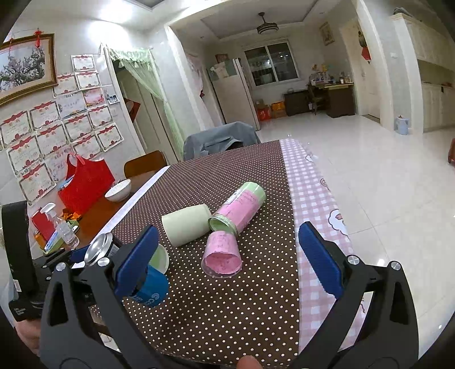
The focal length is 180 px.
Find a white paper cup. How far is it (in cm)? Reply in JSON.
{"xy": [185, 224], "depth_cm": 35.0}
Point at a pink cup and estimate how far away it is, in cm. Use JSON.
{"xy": [221, 260], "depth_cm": 27.4}
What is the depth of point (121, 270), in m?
0.064
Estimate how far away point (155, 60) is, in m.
2.063
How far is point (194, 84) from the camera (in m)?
2.440
